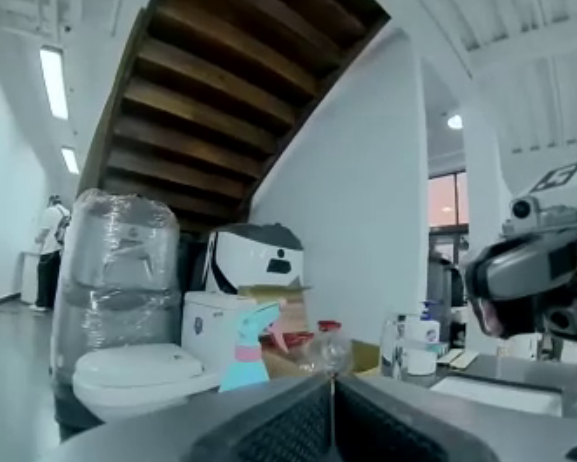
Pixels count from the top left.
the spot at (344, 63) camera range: 5 ft.
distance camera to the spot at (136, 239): 4 ft.
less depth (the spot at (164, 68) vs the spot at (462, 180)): The spot at (164, 68).
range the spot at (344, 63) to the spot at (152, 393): 7 ft.
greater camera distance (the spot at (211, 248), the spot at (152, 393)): The spot at (211, 248).
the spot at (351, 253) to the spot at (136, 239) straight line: 4 ft.
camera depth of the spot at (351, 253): 5 ft.
